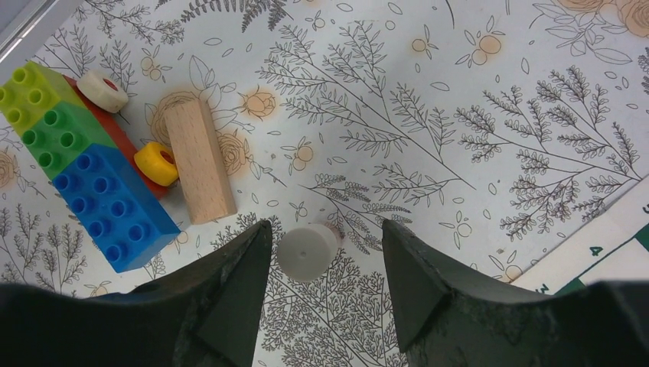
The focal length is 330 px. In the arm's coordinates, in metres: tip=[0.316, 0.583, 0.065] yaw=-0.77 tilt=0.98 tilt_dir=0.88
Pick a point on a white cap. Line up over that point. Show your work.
White cap: pixel (307, 248)
Spot straight below the gripper: (325, 227)
Error right in the picture ≈ -0.006 m
Error up in the picture ≈ -0.008 m
Picture right, in the arm's axes = (cos(yaw), sin(yaw)) = (cos(-0.77), sin(-0.77)) = (0.718, -0.696)
Picture up, in the arm's axes = (-sin(yaw), cos(yaw)) = (0.696, 0.718)
Move = error right * picture right + error up * picture up = -0.006 * (0.718, -0.696) + (-0.008) * (0.696, 0.718) = (-0.010, -0.002) m
New position = tip + move = (0.316, 0.583) + (-0.010, -0.002) = (0.306, 0.581) m
Length of the move = sqrt((-0.010)^2 + (-0.002)^2) = 0.010 m
Lined up already (within 0.02 m)? 0.010 < 0.02, so yes
